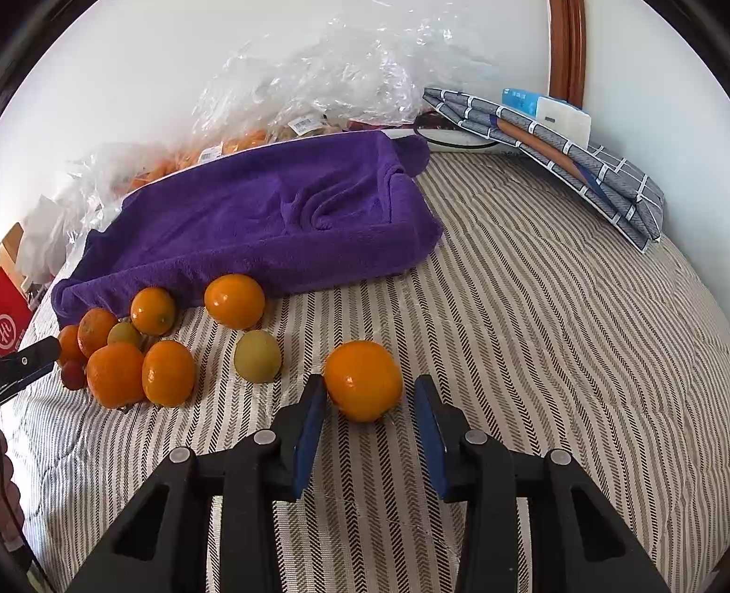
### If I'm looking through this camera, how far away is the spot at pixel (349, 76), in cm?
32.3cm.

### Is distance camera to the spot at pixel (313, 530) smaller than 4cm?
Nope.

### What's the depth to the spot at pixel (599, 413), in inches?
3.8in.

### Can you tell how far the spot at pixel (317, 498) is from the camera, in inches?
3.6in.

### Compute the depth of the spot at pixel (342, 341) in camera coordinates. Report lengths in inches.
5.7in.

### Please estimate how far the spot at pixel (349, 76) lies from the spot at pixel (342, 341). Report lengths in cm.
38.2cm.

